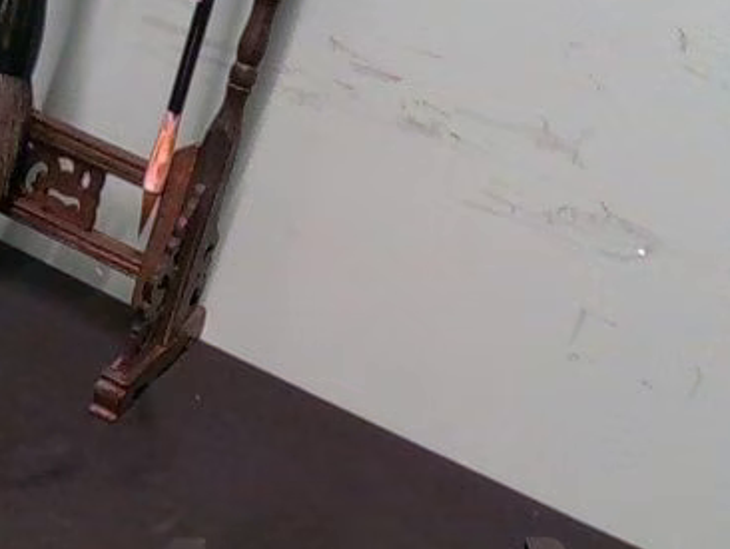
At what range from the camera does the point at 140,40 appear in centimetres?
40.5

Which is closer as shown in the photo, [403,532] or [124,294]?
[403,532]

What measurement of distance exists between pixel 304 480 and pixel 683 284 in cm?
20.1

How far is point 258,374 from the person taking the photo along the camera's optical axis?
0.436m

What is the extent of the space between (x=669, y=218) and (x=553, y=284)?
0.198 feet

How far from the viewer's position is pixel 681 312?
0.378 m

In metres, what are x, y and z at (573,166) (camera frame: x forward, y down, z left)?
(0.370, -0.049, -0.096)

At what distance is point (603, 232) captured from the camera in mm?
375

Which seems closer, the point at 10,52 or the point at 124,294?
the point at 10,52

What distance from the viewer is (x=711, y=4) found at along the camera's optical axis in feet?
1.103

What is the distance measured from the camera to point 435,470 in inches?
16.42

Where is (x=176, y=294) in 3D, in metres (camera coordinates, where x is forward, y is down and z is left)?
(0.375, 0.010, 0.091)

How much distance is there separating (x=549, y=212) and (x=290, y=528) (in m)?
0.189

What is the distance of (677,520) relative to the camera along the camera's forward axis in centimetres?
41.0

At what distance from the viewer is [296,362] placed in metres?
0.437

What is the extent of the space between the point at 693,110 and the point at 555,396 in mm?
151

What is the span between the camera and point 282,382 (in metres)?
0.440

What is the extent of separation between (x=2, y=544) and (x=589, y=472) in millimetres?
286

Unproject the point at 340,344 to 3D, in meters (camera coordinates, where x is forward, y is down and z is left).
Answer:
(0.427, 0.038, 0.014)

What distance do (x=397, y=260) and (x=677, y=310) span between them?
0.136 m
